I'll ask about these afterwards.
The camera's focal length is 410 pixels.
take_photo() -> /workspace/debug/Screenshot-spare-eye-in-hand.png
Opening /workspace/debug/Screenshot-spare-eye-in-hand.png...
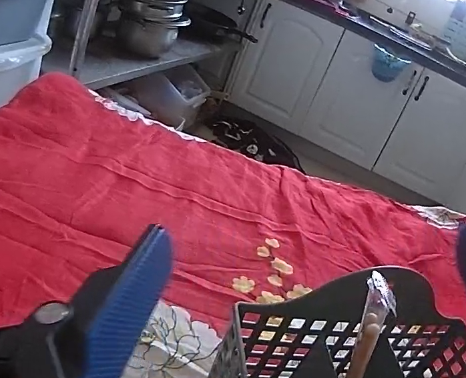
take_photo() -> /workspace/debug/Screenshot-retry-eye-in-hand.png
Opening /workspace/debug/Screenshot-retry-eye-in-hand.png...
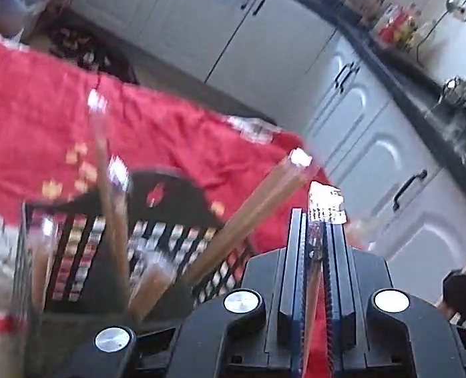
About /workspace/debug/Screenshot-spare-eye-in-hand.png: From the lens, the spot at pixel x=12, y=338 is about 0.07 m away.
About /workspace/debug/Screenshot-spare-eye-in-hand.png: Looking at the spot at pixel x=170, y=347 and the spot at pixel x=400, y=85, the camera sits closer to the spot at pixel x=170, y=347.
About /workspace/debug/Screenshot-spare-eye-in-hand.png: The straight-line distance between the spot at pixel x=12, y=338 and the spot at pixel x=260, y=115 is 2.05 m.
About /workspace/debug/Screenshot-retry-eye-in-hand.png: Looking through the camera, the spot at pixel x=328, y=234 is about 0.11 m away.
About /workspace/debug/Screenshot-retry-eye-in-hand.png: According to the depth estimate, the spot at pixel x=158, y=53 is 1.96 m from the camera.
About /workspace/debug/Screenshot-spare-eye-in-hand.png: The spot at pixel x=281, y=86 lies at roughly 1.97 m from the camera.
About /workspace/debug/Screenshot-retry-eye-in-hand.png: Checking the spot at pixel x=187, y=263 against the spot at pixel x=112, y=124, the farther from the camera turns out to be the spot at pixel x=112, y=124.
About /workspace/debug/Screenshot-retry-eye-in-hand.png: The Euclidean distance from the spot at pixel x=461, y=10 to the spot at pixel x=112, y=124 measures 2.08 m.
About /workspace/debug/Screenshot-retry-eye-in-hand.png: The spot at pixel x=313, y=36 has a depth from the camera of 1.86 m.
